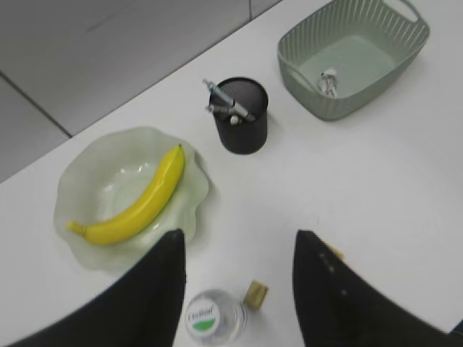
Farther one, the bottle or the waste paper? The waste paper
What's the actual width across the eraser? ~2.4 centimeters
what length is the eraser ~3.5 centimeters
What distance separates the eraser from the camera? ~46.1 centimeters
